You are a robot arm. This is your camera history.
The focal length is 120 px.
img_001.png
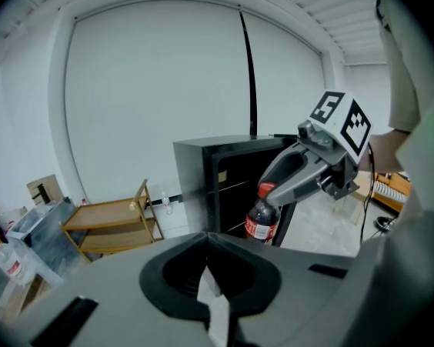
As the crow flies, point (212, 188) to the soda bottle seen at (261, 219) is 14.4cm.
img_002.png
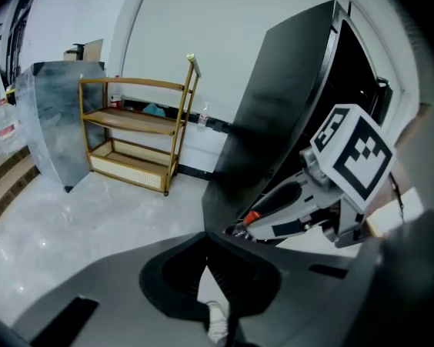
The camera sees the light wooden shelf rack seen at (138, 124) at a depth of 52.3cm.
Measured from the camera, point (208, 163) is 100.0cm away.
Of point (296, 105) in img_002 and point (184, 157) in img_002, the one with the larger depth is point (184, 157) in img_002.
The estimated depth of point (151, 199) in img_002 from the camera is 72.5cm.
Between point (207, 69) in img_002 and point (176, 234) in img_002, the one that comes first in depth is point (176, 234) in img_002.
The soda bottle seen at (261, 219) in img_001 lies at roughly 17.2cm from the camera.
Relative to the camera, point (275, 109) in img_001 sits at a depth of 121.7cm.
